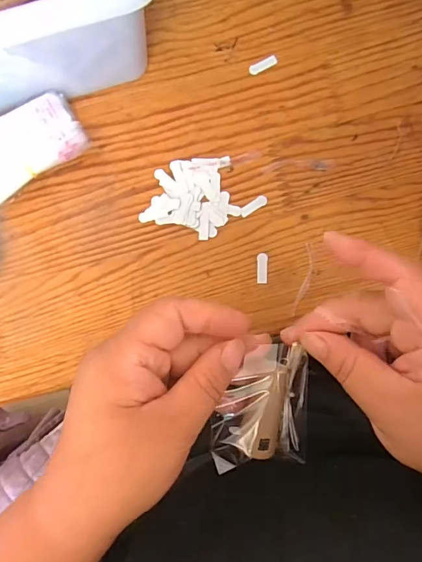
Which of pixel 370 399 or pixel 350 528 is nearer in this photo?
pixel 370 399

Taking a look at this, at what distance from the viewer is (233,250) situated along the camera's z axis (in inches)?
12.77

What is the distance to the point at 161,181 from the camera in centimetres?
32.8

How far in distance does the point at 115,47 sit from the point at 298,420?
0.864 feet

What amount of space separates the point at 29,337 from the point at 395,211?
0.948ft

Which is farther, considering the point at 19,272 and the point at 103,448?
the point at 19,272

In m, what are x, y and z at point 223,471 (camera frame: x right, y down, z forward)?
(0.007, 0.104, 0.235)

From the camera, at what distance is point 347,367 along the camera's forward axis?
21.5 cm

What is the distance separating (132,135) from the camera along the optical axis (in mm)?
332

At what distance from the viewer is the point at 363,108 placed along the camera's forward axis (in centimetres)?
32.7

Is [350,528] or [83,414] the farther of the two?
[350,528]

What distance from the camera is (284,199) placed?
32.5cm

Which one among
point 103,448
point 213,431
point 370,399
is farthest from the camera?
point 213,431

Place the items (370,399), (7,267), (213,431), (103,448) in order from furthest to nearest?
(7,267)
(213,431)
(370,399)
(103,448)

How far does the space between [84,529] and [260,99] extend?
302 millimetres

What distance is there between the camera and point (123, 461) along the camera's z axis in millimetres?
185

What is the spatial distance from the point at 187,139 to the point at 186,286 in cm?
11.2

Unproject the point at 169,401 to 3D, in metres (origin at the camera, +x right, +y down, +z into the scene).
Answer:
(-0.019, 0.056, 0.199)

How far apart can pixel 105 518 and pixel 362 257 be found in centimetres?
16.4

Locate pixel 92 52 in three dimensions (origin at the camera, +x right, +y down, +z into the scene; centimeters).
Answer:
(-7.9, -15.2, 28.5)

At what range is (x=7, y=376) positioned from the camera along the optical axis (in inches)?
12.69

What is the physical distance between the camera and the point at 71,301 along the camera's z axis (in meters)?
0.33
